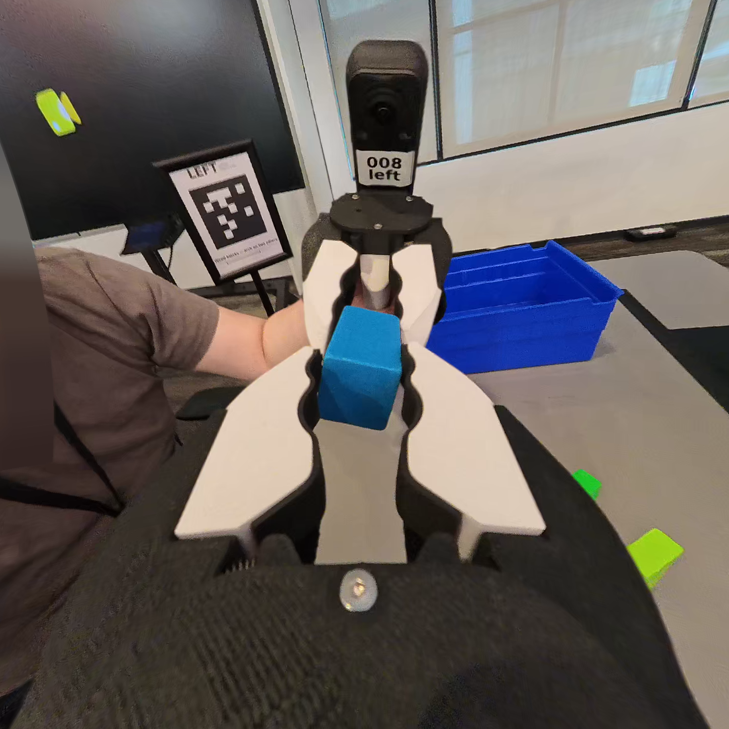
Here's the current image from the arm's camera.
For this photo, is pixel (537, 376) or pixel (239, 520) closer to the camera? pixel (239, 520)
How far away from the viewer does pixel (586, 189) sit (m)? 2.40 m
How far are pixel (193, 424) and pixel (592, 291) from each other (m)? 1.27 m
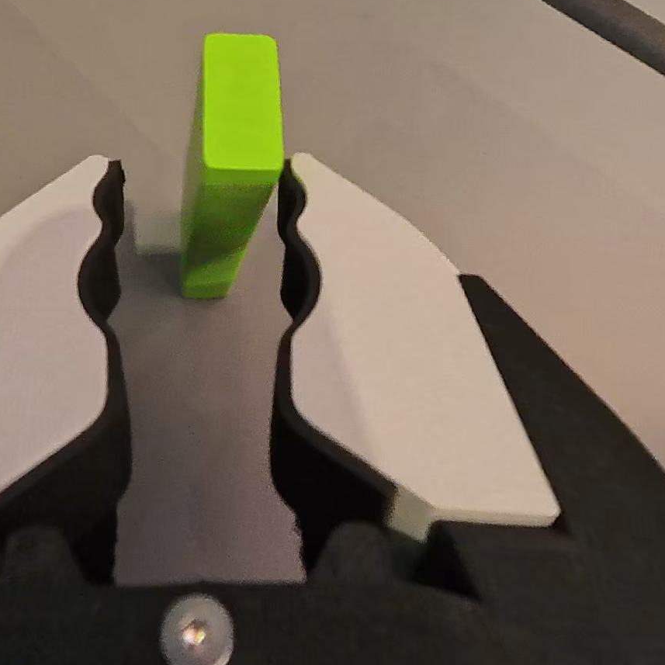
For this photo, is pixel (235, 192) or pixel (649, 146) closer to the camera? pixel (235, 192)
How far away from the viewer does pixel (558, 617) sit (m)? 0.07 m
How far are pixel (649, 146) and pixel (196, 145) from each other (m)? 0.19 m
